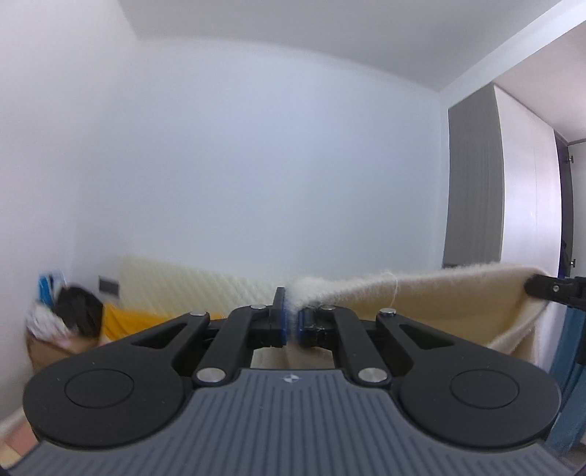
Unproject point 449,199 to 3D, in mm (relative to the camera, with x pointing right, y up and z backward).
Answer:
(1007, 206, -1586)

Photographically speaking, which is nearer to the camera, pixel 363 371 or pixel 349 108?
pixel 363 371

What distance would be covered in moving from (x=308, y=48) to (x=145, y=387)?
1.817m

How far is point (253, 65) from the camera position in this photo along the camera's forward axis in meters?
1.460

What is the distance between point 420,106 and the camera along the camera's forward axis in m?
1.616

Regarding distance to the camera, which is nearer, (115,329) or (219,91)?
(115,329)

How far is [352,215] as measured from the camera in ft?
5.107

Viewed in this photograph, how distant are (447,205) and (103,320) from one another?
7.131 feet

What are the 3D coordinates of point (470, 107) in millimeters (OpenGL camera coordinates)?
(1117, 786, -1354)

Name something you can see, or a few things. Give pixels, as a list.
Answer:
- cream fleece garment (432, 293)

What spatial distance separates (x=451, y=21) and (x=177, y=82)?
162.3 centimetres

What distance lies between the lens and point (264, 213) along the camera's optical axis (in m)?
1.497

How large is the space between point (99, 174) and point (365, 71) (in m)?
1.835

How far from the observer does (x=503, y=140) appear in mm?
1109

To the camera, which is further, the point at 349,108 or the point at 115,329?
the point at 349,108

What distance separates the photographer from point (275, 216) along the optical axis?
4.935 feet

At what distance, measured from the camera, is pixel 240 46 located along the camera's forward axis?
1.439 metres

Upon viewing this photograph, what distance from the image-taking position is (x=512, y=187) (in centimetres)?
111.1
